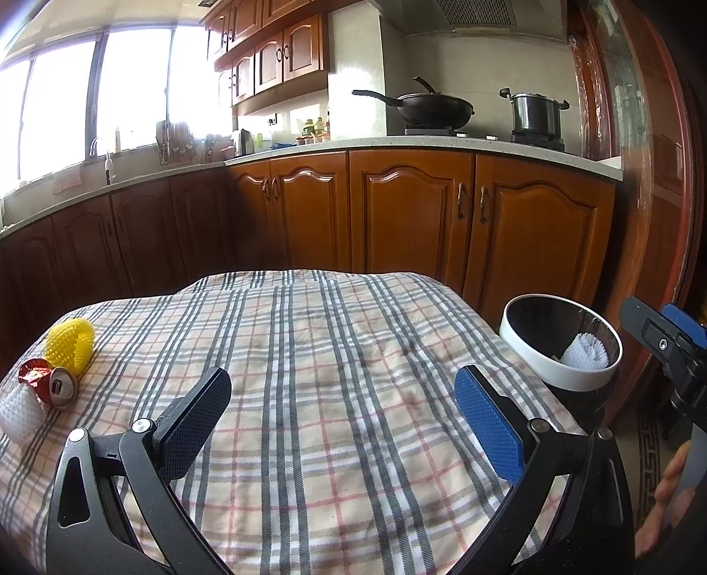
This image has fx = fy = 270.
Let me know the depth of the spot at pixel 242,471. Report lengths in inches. 6.7 in
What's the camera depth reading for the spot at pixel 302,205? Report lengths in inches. 44.9 in
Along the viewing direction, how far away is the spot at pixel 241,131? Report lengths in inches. 58.5 in
